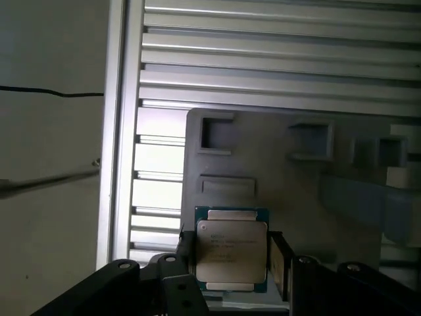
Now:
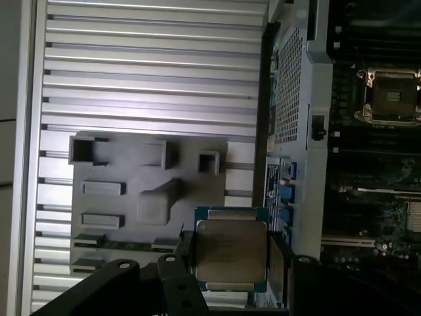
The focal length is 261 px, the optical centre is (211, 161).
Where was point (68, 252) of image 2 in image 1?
hidden
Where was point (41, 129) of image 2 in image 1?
[138, 106]
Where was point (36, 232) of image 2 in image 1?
[130, 243]
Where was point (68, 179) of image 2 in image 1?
[175, 173]
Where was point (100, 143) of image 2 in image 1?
[223, 125]
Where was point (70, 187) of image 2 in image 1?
[179, 184]
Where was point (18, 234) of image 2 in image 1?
[107, 246]
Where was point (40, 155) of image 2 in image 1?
[136, 141]
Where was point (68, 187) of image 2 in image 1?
[176, 184]
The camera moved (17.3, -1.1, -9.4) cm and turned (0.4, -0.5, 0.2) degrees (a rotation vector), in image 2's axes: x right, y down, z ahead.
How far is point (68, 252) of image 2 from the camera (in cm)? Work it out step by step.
In image 1: hidden, so can't triangulate
Estimated depth ~ 38.2 cm
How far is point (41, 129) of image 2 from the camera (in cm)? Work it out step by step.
In image 1: (138, 106)
Lens distortion: small
Without the rotation = (138, 106) rotated by (-0.4, 0.5, -0.2) degrees = (140, 108)
Parallax in x = 140 - 41 = 99 px
Pixels from centre = 140 - 211 = -71 px
Depth = (focal length * move right - pixels from centre * move ahead) / parallax = (261 * 17.3 - (-71) * (-9.4)) / 99 = (4515.3 - 667.4) / 99 = 3847.9 / 99 = 38.9 cm
